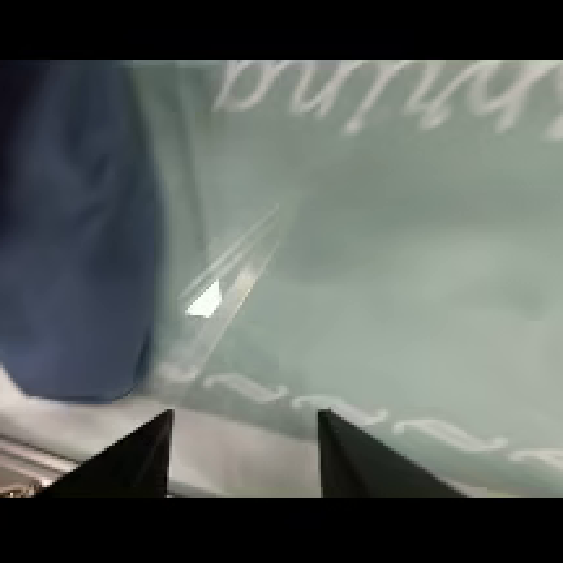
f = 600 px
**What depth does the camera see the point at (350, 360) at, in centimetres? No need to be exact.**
21 cm

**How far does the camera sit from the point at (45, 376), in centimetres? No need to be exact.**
28 cm

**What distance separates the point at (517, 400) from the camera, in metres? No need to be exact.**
0.19 m

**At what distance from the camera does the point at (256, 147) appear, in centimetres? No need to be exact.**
18 cm

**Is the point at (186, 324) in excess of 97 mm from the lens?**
yes

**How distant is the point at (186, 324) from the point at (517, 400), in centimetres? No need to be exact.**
12 cm

